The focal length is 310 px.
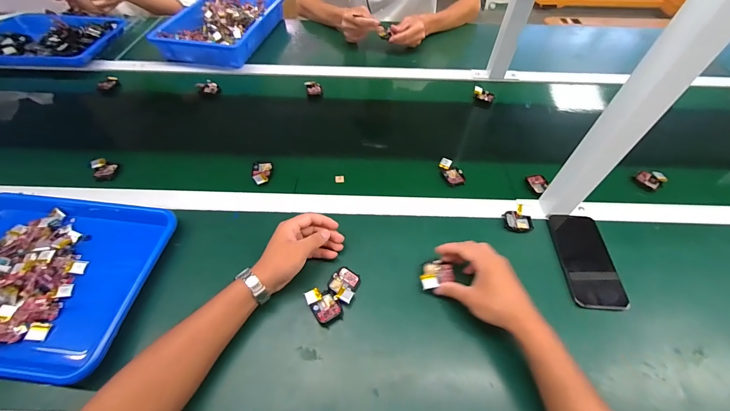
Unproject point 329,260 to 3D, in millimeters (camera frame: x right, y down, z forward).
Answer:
(-54, 84, 478)

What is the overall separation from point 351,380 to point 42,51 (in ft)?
3.554

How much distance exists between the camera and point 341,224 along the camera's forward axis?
1.701 ft

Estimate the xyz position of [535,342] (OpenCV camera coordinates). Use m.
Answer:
(0.196, 0.157, 0.361)

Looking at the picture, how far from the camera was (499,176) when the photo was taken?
60.2 centimetres

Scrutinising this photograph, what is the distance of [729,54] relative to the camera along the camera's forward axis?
3.663 ft

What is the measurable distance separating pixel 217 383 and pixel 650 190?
2.580ft

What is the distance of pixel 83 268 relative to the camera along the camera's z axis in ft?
1.520

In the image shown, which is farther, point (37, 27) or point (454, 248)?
point (37, 27)

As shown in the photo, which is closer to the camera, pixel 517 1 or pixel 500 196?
pixel 500 196

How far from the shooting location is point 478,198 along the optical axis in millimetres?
573

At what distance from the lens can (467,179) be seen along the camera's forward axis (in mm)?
594

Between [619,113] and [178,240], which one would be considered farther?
[178,240]

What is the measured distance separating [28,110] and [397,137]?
127.1 centimetres

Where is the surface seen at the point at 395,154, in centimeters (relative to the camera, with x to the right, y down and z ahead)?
(11.8, -19.7, 120.6)

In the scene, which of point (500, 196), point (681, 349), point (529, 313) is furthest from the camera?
point (500, 196)

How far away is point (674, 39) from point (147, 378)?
65.4cm

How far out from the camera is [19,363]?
0.387m

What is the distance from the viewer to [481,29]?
938mm

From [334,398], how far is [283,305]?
134mm

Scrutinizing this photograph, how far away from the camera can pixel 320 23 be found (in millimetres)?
967

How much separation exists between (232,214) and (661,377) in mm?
649

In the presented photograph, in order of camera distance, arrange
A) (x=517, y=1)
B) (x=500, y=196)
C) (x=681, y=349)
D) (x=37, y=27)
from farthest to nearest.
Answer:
(x=37, y=27), (x=517, y=1), (x=500, y=196), (x=681, y=349)
